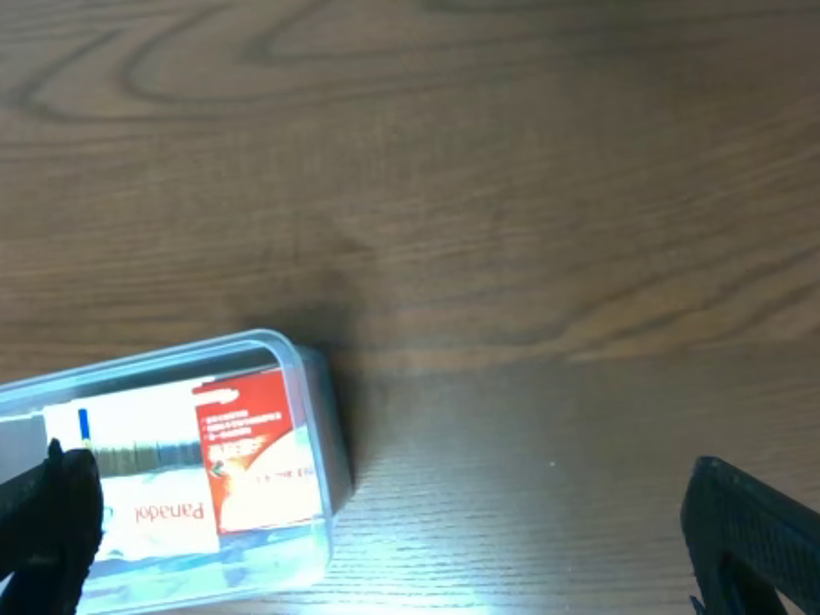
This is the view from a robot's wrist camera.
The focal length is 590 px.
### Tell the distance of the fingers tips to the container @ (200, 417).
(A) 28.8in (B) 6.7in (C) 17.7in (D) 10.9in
(D) 10.9in

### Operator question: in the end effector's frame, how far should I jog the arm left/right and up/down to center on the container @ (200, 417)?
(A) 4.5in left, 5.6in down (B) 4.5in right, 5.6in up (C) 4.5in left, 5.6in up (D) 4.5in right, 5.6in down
(A) 4.5in left, 5.6in down

